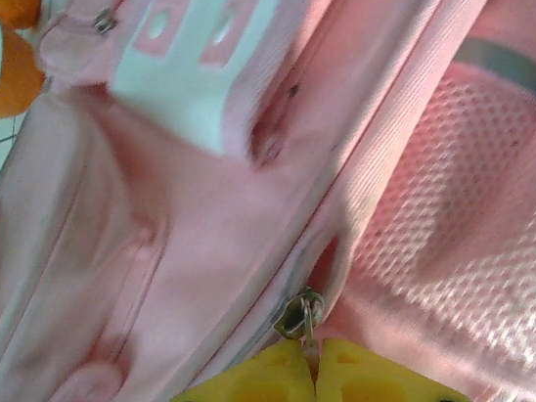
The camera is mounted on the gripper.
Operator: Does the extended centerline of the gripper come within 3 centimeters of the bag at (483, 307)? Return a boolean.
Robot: False
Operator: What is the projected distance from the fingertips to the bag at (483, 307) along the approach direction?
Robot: The bag at (483, 307) is 0.9 centimeters ahead.
